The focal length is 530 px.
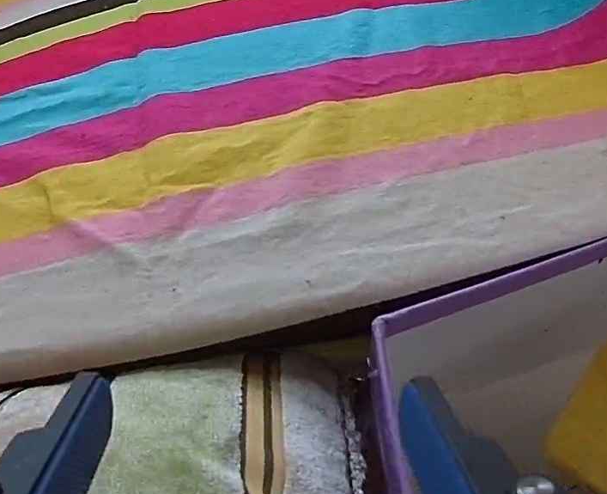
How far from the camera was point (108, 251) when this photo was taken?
0.23 meters

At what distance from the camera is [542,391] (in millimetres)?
233

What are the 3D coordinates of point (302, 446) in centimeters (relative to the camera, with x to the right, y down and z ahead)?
(0.1, 7.0, 17.6)

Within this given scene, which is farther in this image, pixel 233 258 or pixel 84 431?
pixel 233 258

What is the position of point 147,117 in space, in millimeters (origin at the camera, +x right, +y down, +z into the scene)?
(-89, -75, 288)

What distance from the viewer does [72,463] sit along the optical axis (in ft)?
0.28

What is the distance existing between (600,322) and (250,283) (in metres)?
0.19

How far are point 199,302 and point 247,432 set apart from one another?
2.32 inches

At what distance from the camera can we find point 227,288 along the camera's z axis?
0.21m

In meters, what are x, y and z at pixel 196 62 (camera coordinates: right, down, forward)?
(-0.068, -0.120, 0.324)

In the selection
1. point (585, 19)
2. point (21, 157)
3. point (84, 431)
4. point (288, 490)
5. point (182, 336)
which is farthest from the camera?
point (585, 19)

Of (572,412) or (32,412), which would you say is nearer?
(32,412)

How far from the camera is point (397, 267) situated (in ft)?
0.70

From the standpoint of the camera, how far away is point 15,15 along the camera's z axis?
43.9 cm

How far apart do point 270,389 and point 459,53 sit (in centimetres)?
23.8

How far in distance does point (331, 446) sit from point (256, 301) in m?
0.06

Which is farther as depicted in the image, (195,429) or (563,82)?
(563,82)

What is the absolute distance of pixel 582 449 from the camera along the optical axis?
0.20 m

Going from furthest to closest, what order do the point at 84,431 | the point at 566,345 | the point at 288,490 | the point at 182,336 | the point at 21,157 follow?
the point at 21,157 → the point at 566,345 → the point at 182,336 → the point at 288,490 → the point at 84,431

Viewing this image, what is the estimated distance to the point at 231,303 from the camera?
0.678 ft

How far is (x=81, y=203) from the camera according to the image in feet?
0.82

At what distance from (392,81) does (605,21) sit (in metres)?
0.18

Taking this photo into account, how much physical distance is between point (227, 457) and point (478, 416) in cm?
13.1
